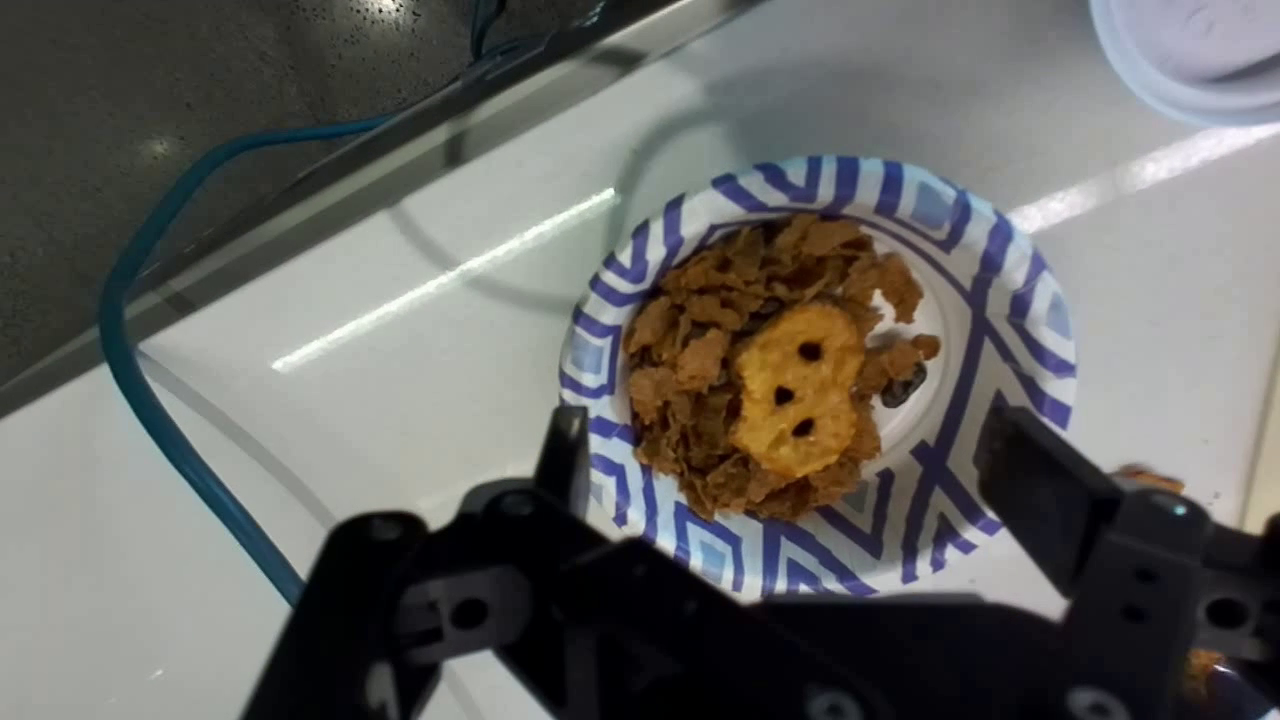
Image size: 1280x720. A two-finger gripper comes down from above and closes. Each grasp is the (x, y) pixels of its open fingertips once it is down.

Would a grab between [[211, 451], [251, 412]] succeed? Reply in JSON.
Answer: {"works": true}

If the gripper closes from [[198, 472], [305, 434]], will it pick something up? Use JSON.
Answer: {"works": true}

